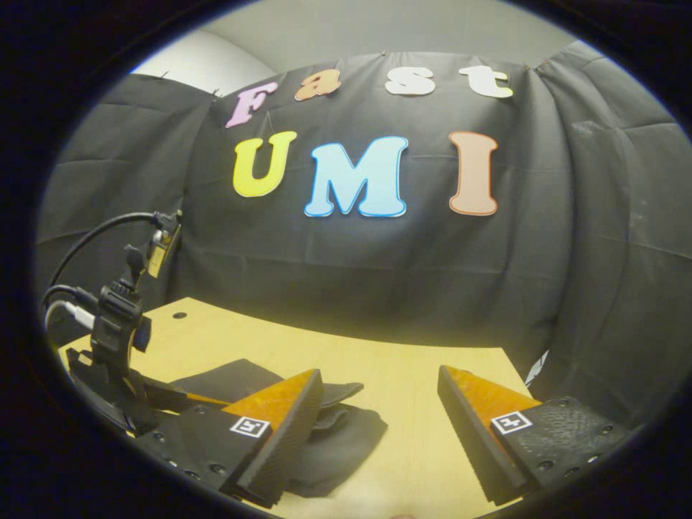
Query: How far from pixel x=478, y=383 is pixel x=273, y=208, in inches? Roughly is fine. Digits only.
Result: 36
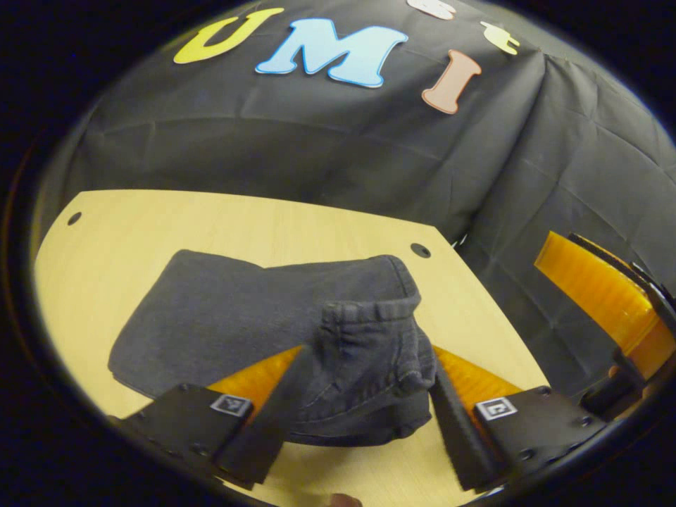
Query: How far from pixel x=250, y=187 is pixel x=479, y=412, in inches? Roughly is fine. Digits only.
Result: 29
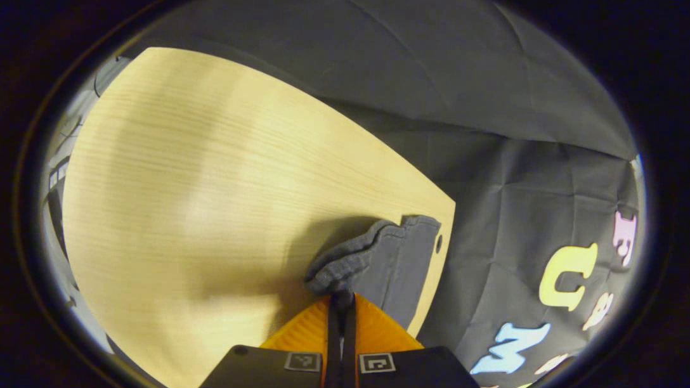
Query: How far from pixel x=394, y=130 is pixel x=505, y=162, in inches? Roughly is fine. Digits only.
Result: 28
